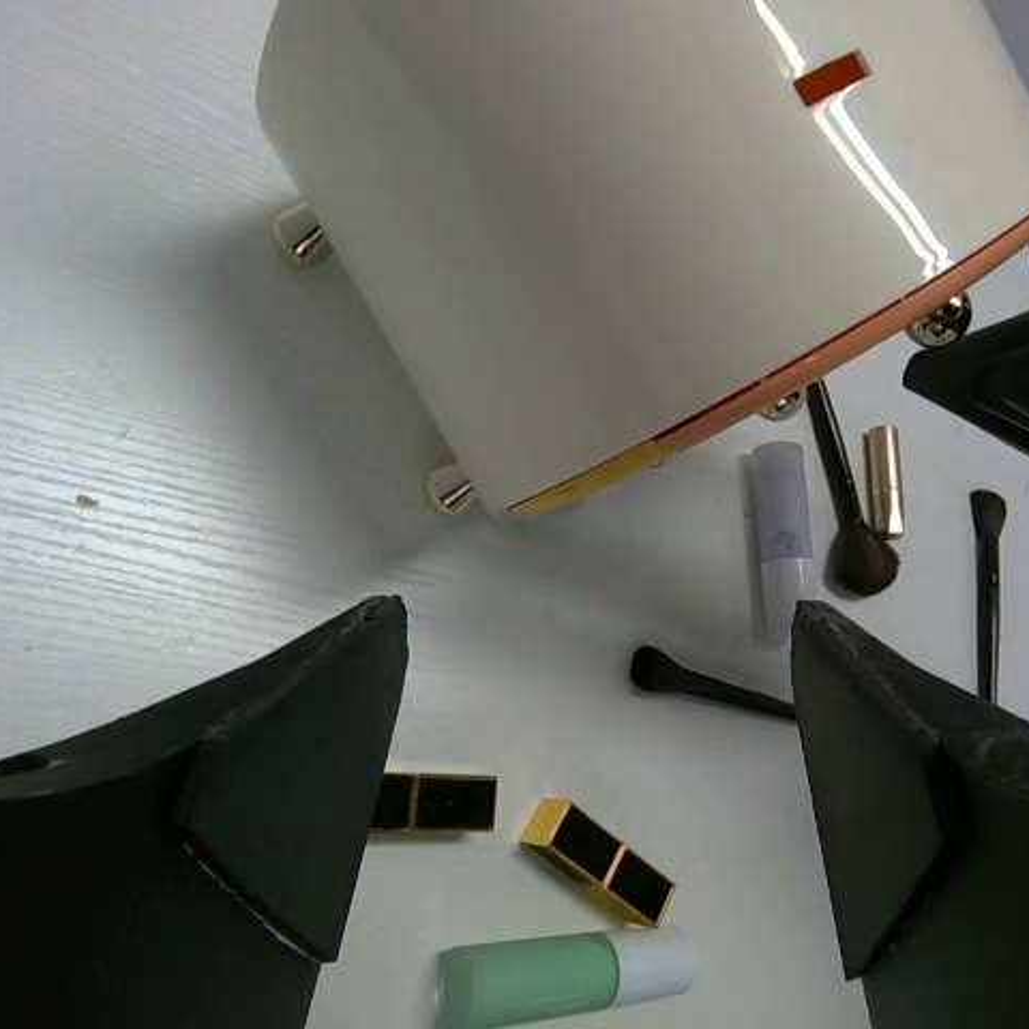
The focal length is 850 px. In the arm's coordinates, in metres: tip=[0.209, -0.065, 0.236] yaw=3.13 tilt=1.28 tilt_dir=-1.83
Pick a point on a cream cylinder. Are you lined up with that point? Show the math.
Cream cylinder: at (614, 219)
Going straight down, the gripper lands at: (236, 707)
Error right in the image ≈ 0.025 m
Error up in the image ≈ 0.112 m
Image right, in the arm's axes = (cos(yaw), sin(yaw)) = (cos(3.13), sin(3.13)) = (-1.000, 0.012)
Image up, in the arm's axes = (-sin(yaw), cos(yaw)) = (-0.012, -1.000)
Move = error right × image right + error up × image up = 0.025 × (-1.000, 0.012) + 0.112 × (-0.012, -1.000) = (-0.026, -0.112) m
Target = tip + move = (0.209, -0.065) + (-0.026, -0.112) = (0.183, -0.177) m
Distance to move = √((-0.026)² + (-0.112)²) = 0.115 m
Lined up (within 0.02 m)? 0.115 ≥ 0.02, so no
